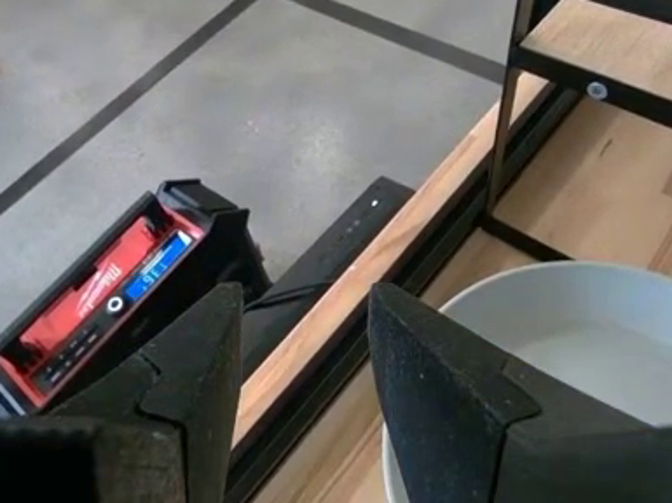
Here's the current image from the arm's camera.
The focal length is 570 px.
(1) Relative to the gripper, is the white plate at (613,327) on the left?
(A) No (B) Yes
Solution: A
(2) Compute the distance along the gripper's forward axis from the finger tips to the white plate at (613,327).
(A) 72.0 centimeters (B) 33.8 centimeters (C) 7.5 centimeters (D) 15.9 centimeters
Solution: D
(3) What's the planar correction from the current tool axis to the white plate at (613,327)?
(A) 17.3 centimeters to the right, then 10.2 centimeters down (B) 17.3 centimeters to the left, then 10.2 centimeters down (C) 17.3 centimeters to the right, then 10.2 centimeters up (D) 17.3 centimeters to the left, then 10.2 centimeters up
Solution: A
